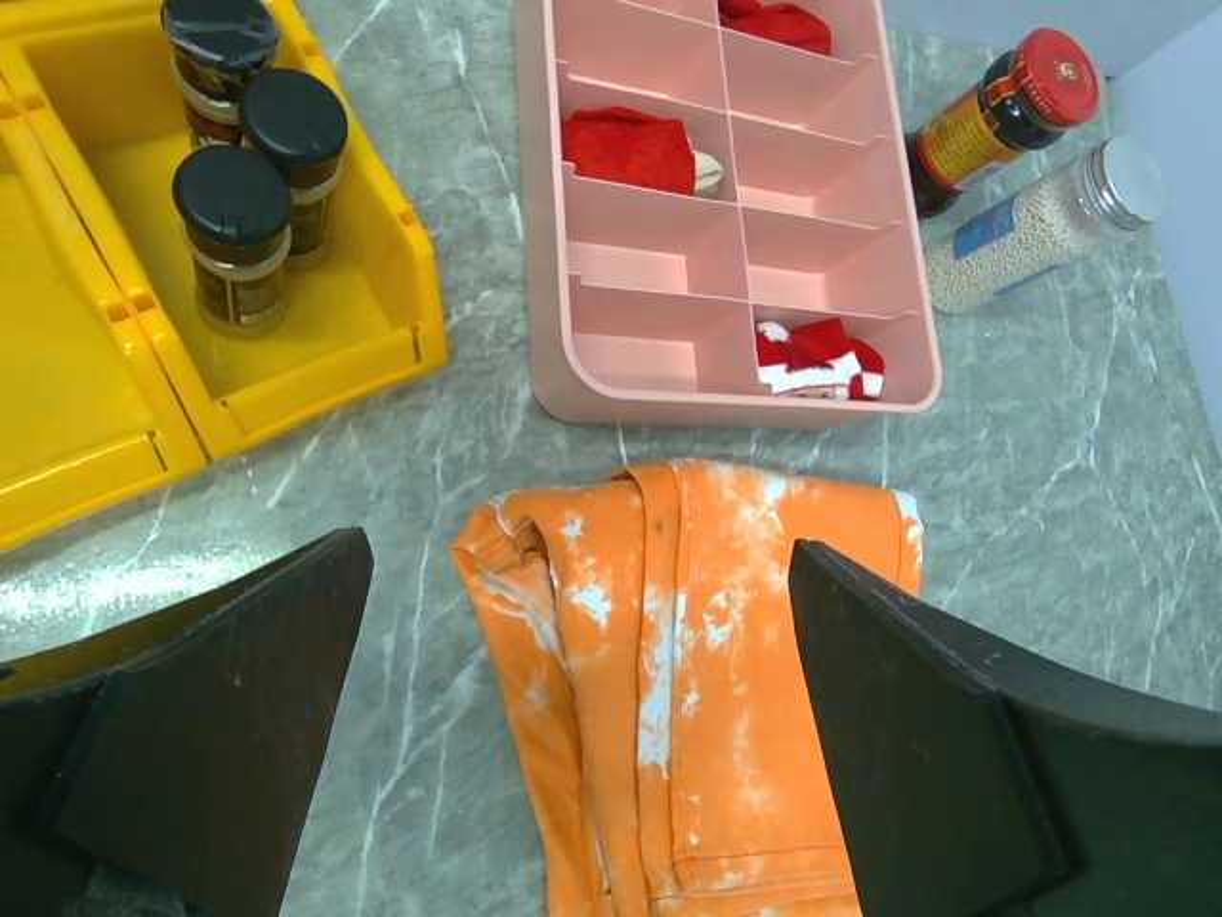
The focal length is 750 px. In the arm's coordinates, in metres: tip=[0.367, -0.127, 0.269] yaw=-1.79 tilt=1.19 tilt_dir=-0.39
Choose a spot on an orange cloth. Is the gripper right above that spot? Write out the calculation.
Orange cloth: pixel (631, 597)
Where the gripper would land: (398, 623)
Offset right in the picture ~ 0.105 m
Offset up in the picture ~ 0.014 m
Picture right, in the arm's axes = (cos(yaw), sin(yaw)) = (cos(-1.79), sin(-1.79)) = (-0.217, -0.976)
Picture up, in the arm's axes = (-sin(yaw), cos(yaw)) = (0.976, -0.217)
Move = offset right * picture right + offset up * picture up = 0.105 * (-0.217, -0.976) + 0.014 * (0.976, -0.217) = (-0.009, -0.106) m
New position = tip + move = (0.367, -0.127) + (-0.009, -0.106) = (0.358, -0.233) m
Distance to move = sqrt((-0.009)**2 + (-0.106)**2) = 0.106 m
Lined up (within 0.02 m)? 0.106 >= 0.02, so no
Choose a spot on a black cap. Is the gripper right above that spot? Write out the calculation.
Black cap: pixel (294, 119)
Where the gripper would land: (398, 623)
Offset right in the picture ~ -0.072 m
Offset up in the picture ~ 0.187 m
Picture right, in the arm's axes = (cos(yaw), sin(yaw)) = (cos(-1.79), sin(-1.79)) = (-0.217, -0.976)
Picture up, in the arm's axes = (-sin(yaw), cos(yaw)) = (0.976, -0.217)
Move = offset right * picture right + offset up * picture up = -0.072 * (-0.217, -0.976) + 0.187 * (0.976, -0.217) = (0.198, 0.030) m
New position = tip + move = (0.367, -0.127) + (0.198, 0.030) = (0.565, -0.097) m
Distance to move = sqrt(0.198**2 + 0.030**2) = 0.200 m
Lined up (within 0.02 m)? 0.200 >= 0.02, so no
